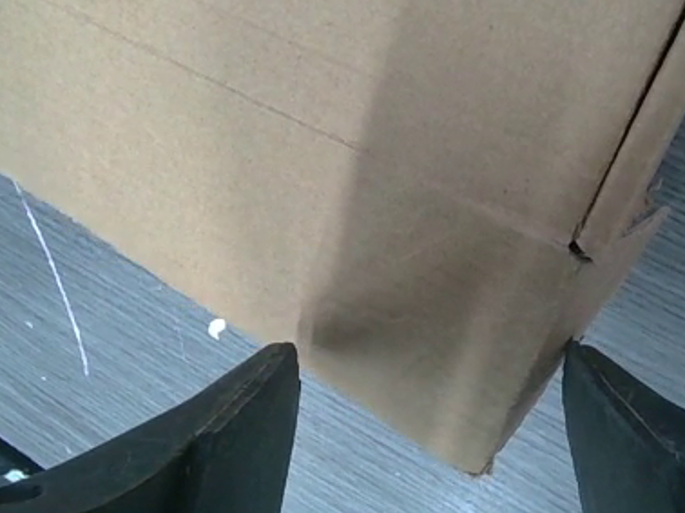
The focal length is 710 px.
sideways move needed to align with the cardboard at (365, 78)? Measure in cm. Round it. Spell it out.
Left one centimetre.
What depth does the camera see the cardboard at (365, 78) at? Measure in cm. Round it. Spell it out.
Twelve centimetres.
